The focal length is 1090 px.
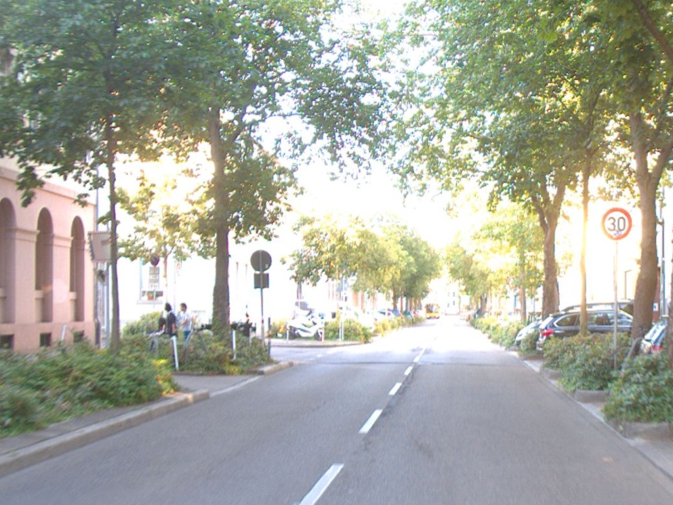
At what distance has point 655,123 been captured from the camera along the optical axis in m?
19.6

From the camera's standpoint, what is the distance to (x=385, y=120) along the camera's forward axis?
2993 cm

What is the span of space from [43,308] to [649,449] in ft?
75.6

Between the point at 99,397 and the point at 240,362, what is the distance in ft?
32.8

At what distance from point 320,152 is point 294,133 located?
1.26 metres

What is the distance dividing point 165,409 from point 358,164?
14.6 metres

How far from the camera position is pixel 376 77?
3073 cm

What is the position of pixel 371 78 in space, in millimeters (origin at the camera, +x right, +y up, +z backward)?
(900, 4144, -27800)

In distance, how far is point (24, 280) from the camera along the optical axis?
1185 inches

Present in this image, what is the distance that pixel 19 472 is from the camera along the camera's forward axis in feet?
37.3

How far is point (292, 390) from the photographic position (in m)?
21.9

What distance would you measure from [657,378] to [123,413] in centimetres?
755

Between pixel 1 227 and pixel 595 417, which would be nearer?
pixel 595 417

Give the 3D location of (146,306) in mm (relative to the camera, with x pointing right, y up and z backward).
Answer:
(-8884, -2442, -53038)

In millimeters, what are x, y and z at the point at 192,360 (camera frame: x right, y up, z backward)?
(-3305, -2401, -25758)

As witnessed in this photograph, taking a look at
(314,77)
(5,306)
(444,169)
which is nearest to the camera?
(314,77)

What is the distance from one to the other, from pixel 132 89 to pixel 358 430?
26.5ft

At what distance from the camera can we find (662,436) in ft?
41.9

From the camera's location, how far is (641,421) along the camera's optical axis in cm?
1320

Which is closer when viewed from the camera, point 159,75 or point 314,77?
point 159,75

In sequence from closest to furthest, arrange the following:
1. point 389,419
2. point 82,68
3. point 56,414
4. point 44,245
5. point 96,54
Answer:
point 56,414
point 389,419
point 82,68
point 96,54
point 44,245

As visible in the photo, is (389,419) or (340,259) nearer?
(389,419)

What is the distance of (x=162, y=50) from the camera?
17.1 meters
